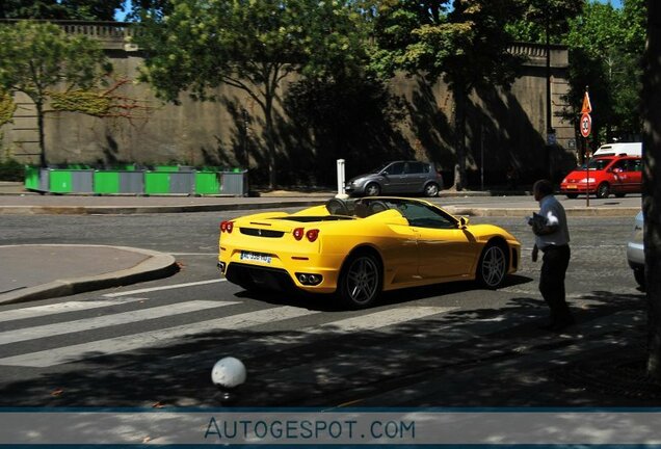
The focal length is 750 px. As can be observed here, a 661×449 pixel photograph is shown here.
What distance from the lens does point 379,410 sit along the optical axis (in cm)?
502

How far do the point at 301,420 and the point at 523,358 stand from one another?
2428 millimetres

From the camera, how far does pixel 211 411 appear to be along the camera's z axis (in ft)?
16.7

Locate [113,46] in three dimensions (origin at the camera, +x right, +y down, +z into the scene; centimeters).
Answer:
(-1048, -862, 3631)

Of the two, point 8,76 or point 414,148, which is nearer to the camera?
point 8,76

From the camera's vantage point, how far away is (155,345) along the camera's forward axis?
698cm

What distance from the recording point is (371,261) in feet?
28.9

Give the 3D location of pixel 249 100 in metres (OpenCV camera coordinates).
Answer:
(-4.08, -6.29, 38.00)

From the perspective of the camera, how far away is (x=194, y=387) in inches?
222

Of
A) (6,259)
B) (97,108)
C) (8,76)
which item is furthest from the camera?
(97,108)

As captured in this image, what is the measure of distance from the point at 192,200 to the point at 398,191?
32.9 ft

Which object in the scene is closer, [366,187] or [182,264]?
[182,264]

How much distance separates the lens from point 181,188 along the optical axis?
28.9 metres

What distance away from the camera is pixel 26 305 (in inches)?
352

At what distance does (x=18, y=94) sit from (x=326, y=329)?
3143 cm

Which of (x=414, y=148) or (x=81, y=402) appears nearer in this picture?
(x=81, y=402)

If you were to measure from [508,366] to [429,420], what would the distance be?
1562mm

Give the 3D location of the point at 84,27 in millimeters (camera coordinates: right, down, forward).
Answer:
(-11909, -9543, 36375)

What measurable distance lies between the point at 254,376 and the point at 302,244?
2.66 meters

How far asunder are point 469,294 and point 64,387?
18.5 feet

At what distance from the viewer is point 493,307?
8.97 metres

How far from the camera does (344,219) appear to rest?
29.7 feet

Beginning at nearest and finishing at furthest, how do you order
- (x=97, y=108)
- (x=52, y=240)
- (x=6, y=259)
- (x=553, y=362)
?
(x=553, y=362), (x=6, y=259), (x=52, y=240), (x=97, y=108)
